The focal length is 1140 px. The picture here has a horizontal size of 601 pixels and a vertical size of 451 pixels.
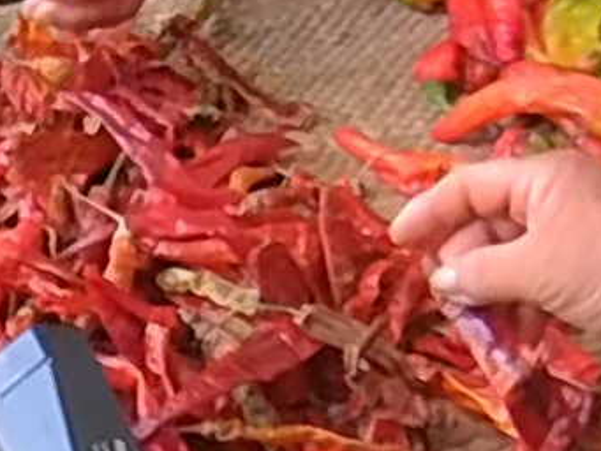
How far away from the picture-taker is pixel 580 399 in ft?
1.644

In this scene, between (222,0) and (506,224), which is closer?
(506,224)

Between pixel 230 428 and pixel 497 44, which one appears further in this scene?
pixel 497 44

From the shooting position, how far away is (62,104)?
1.949 feet

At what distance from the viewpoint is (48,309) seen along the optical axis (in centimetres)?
50.2

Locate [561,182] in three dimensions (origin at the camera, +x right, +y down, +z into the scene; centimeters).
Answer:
(9.4, -1.5, 42.4)

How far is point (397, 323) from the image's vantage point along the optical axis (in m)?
0.512

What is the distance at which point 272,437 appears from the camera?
46.2 centimetres

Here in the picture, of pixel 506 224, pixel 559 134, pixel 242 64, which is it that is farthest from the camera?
pixel 242 64

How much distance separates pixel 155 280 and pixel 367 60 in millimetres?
249

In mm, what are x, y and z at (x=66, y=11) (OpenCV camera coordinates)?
(-118, -108, 566)

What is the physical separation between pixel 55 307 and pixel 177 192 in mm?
89

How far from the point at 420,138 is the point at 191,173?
6.02 inches

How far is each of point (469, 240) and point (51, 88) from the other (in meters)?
0.263

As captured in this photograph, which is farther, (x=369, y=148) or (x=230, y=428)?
(x=369, y=148)

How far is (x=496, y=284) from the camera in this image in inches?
16.37

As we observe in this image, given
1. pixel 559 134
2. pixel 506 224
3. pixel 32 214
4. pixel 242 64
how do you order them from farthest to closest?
1. pixel 242 64
2. pixel 559 134
3. pixel 32 214
4. pixel 506 224

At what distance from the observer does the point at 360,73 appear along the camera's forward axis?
0.711 metres

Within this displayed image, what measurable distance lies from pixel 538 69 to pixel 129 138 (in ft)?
0.745

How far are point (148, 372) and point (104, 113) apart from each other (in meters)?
0.155

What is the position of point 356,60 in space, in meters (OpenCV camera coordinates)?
(0.034, -0.103, 0.719)

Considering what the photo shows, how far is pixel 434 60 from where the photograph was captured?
68.5 cm

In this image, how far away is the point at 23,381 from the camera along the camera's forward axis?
273 millimetres
